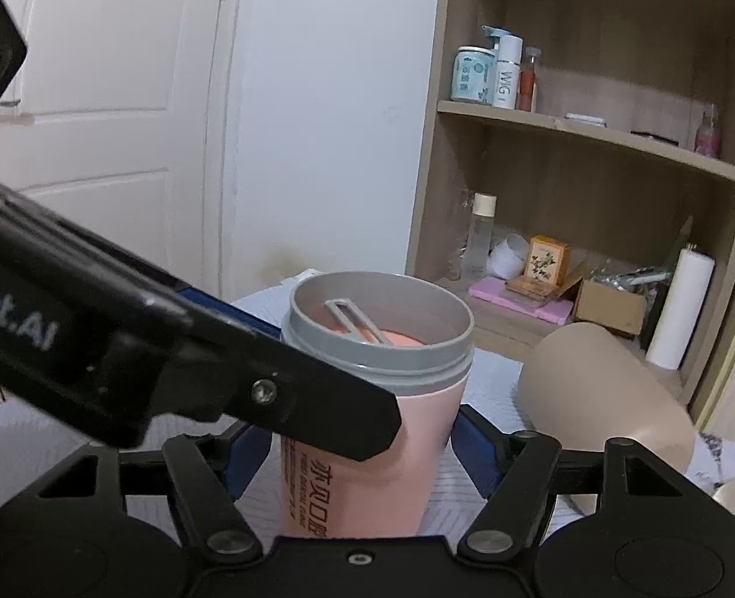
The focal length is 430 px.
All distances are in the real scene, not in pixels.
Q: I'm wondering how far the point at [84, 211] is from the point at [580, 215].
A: 118.1 cm
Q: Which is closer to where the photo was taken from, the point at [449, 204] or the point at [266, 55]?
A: the point at [449, 204]
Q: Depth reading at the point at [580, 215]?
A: 77.2 cm
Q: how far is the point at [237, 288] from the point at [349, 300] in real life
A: 141.7 cm
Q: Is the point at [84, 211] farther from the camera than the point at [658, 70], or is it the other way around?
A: the point at [84, 211]
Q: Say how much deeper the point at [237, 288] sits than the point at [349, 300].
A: 134.3 cm
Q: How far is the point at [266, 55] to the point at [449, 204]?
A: 84.6 cm
